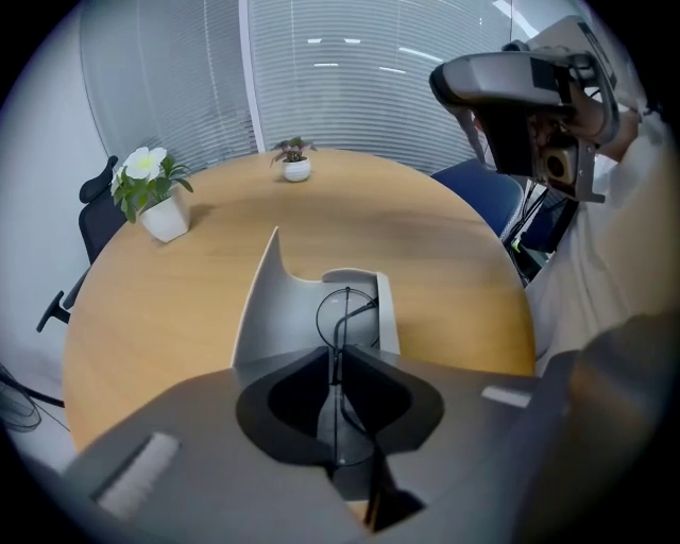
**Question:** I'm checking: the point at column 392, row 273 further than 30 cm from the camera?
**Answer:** no

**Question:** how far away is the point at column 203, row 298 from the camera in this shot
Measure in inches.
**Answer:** 5.5 in

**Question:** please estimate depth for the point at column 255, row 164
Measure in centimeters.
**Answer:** 43.5 cm

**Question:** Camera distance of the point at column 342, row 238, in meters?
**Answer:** 0.198 m

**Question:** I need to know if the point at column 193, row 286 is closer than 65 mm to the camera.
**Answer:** no

